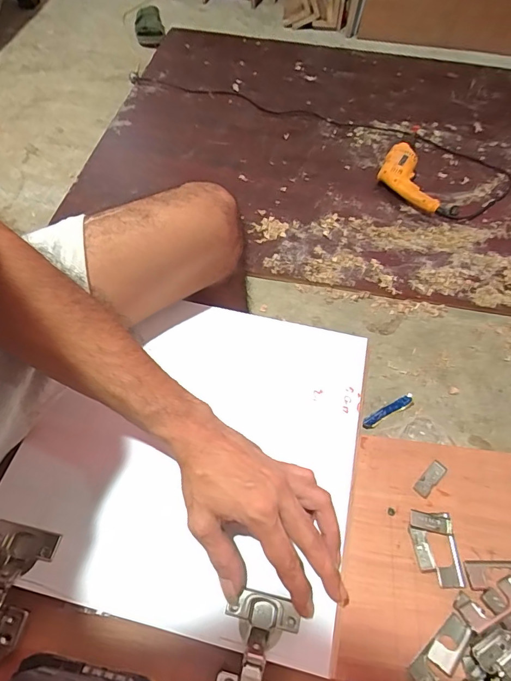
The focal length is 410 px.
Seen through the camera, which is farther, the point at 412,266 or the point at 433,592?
the point at 412,266

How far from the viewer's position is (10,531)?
36.9 cm

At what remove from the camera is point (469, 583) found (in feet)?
1.212

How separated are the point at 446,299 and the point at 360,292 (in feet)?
0.678

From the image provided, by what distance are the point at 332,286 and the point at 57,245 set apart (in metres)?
0.736

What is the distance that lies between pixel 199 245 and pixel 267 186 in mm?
860

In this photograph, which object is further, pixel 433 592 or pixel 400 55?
pixel 400 55

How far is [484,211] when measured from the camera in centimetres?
112.5

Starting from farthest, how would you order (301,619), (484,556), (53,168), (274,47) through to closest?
(274,47) > (53,168) > (484,556) > (301,619)

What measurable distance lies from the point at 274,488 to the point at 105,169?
48.20 inches

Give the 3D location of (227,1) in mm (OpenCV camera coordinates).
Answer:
(-130, -1569, 1890)

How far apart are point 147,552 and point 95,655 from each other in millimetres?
86

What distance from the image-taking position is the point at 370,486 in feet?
1.370

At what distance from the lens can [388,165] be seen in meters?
1.161

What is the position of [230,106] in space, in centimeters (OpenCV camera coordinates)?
(-8.8, -81.0, 141.1)

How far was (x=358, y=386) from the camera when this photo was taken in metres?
0.450

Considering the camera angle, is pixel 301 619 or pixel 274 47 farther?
pixel 274 47

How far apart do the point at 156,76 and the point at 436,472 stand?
1.608m

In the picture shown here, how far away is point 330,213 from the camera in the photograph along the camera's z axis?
1.131m

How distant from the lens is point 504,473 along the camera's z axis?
0.422m

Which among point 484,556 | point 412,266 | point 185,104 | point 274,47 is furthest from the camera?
point 274,47

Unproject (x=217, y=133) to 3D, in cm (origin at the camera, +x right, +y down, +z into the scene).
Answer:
(-12.6, -67.7, 133.3)

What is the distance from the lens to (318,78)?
1.501m
